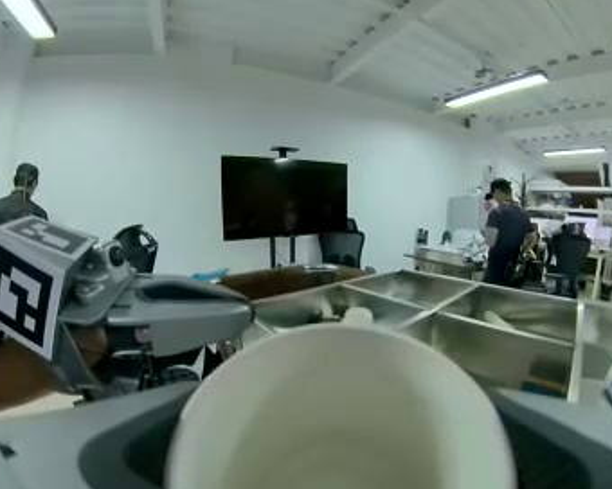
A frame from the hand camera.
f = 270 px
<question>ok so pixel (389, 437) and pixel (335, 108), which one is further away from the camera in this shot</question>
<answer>pixel (335, 108)</answer>
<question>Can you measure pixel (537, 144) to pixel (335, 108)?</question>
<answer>449 centimetres</answer>
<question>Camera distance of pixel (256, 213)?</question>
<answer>237 centimetres</answer>
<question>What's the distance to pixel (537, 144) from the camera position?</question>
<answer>417 centimetres</answer>
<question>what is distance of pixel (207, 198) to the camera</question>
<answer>265 centimetres</answer>
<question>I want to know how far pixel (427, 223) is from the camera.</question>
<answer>363 centimetres</answer>
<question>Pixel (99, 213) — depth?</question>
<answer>232 centimetres</answer>
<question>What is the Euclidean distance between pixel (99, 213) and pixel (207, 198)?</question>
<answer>105 centimetres</answer>
